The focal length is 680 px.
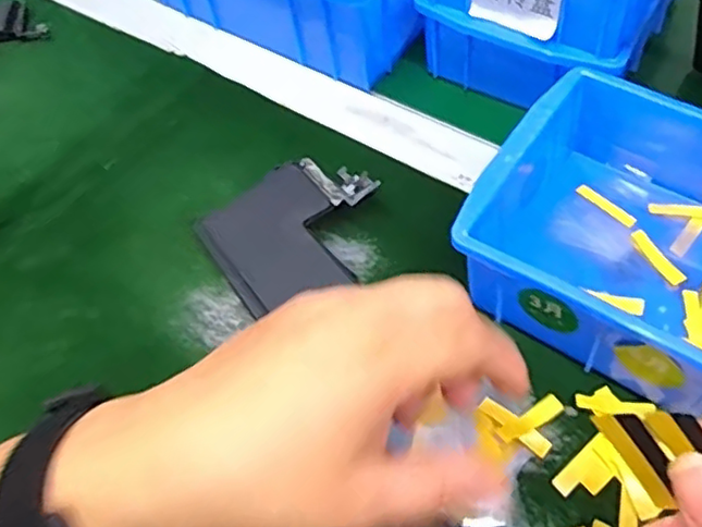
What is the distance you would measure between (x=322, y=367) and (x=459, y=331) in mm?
45

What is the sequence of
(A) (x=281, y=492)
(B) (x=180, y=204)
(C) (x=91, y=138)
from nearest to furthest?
1. (A) (x=281, y=492)
2. (B) (x=180, y=204)
3. (C) (x=91, y=138)

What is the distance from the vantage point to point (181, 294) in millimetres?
367

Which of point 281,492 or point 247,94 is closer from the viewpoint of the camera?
point 281,492

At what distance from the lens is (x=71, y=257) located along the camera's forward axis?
39.2cm

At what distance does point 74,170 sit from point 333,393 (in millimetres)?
291

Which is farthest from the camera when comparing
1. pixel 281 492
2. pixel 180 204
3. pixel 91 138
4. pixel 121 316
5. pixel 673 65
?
pixel 673 65

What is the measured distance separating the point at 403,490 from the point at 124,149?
306 millimetres

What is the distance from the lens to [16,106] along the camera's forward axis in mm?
472

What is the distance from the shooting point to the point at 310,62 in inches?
18.09

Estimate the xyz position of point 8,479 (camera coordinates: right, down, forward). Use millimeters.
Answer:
(-104, 65, 228)

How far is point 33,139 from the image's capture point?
1.471 ft

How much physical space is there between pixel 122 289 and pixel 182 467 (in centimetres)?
18.1

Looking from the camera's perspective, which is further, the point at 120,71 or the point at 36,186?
the point at 120,71

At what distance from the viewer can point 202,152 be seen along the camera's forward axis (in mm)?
423

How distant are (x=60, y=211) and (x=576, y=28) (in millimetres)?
313

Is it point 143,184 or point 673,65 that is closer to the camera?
point 143,184

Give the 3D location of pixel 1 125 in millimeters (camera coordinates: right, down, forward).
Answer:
(-228, -92, 461)

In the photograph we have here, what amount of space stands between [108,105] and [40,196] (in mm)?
78

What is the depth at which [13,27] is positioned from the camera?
51.3 cm

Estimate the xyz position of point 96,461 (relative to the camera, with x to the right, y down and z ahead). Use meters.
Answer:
(-0.076, 0.058, 0.221)

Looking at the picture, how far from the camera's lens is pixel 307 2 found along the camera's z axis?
41.0 centimetres

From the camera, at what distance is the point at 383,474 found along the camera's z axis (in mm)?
215
